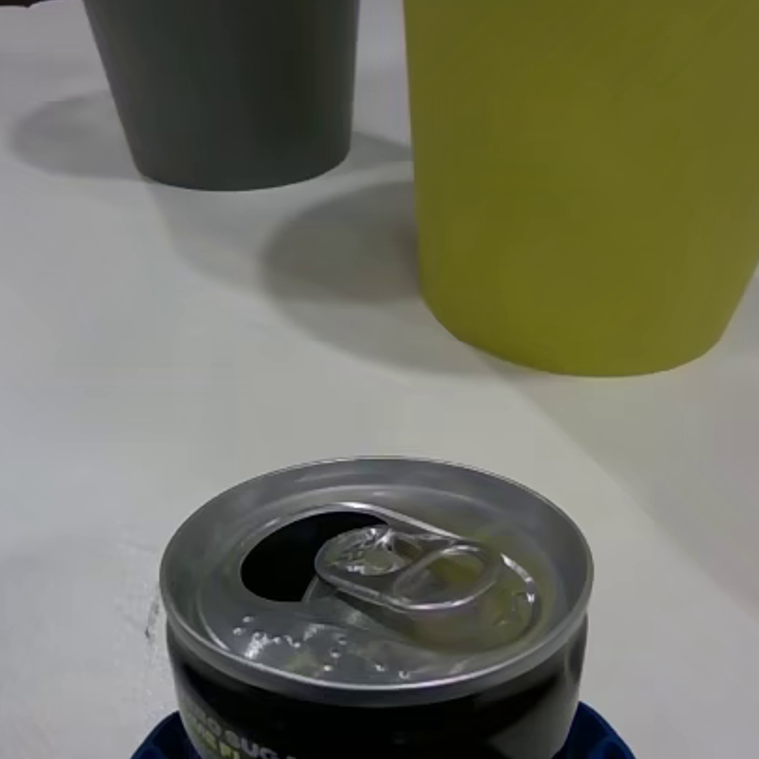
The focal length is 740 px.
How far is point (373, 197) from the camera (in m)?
0.465
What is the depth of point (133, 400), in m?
0.309
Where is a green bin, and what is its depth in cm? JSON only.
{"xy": [610, 104], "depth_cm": 24.1}
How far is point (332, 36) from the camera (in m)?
0.441
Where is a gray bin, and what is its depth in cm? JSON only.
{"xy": [216, 12], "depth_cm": 39.9}
